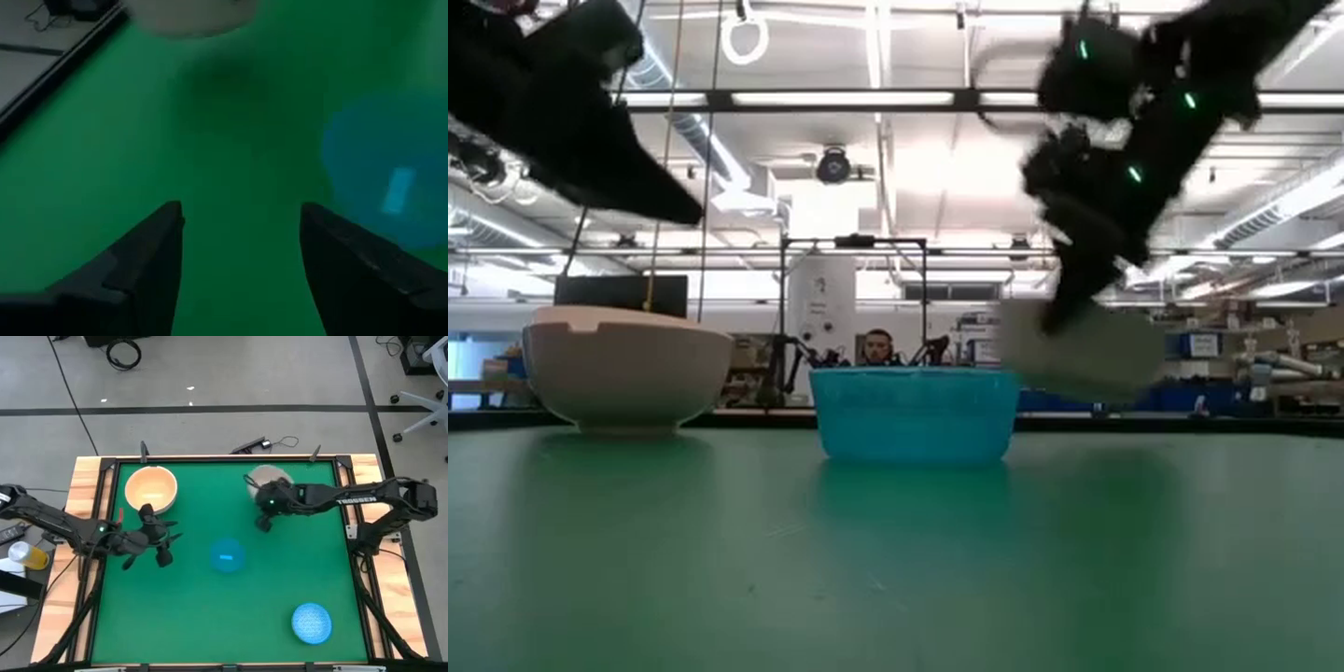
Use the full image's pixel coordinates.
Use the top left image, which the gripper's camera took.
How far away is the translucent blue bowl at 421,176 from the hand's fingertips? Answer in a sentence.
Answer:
The separation between the fingertips and the translucent blue bowl at 421,176 measures 9.1 inches.
